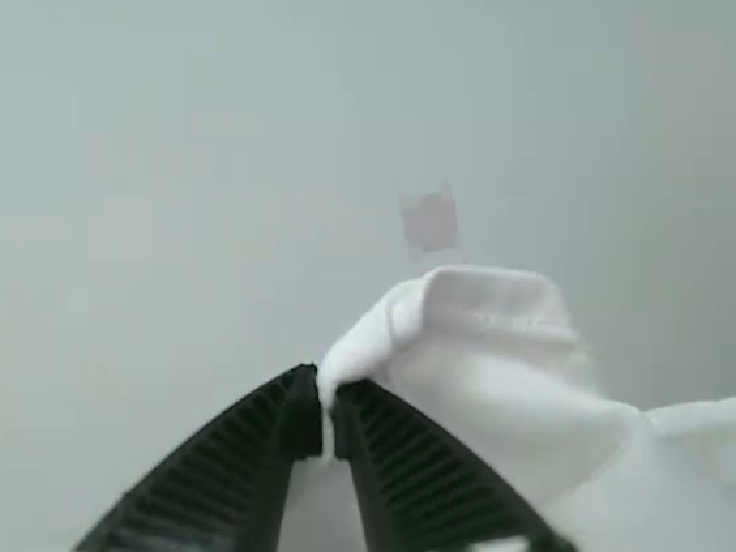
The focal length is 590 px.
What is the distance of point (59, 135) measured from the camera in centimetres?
24.5

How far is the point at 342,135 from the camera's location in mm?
267

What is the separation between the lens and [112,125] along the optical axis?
0.818ft

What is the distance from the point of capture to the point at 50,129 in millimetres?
245

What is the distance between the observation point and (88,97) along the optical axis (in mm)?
249

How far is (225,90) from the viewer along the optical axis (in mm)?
260
